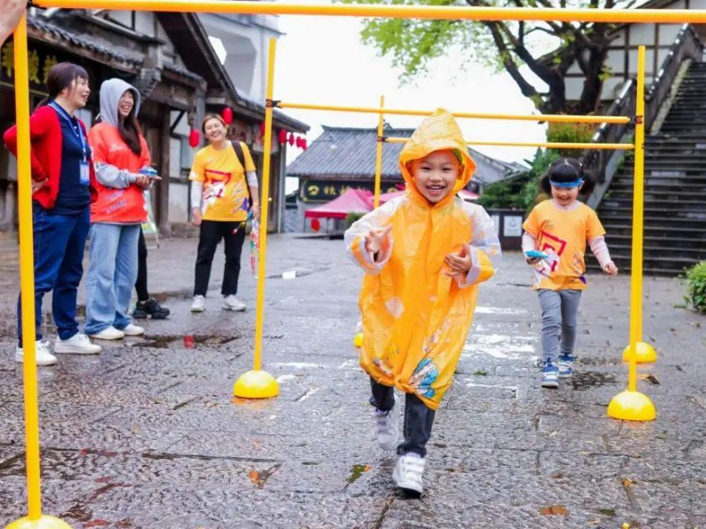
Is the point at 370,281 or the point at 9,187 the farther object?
the point at 9,187

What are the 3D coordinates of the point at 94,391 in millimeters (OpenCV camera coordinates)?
(-1309, 643, 4539)

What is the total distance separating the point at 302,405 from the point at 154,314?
10.7ft

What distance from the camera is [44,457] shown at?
3.36m

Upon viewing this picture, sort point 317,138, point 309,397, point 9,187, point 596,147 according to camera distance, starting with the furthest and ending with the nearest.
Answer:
point 317,138, point 9,187, point 596,147, point 309,397

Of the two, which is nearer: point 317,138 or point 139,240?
point 139,240

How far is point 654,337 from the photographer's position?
7.42 metres

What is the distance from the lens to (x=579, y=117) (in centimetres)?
529

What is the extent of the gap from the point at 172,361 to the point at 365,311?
2.51 m

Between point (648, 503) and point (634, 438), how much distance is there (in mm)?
969

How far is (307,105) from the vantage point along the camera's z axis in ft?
16.8

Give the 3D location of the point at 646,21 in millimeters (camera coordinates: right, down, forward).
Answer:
(943, -780, 2850)

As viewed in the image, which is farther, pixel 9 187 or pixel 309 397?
pixel 9 187

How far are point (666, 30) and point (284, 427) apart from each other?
27825 millimetres

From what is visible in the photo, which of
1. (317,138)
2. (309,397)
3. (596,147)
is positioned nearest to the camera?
(309,397)

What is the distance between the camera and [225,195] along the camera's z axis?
298 inches

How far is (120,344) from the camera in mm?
5985

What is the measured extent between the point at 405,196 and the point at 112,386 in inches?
85.0

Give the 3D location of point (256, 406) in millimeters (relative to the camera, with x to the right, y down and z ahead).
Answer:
(-469, 690, 4332)

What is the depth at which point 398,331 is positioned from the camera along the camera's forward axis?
127 inches

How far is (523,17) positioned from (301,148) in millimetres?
24046

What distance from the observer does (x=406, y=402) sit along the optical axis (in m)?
3.24

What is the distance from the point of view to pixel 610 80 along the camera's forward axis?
1150 inches
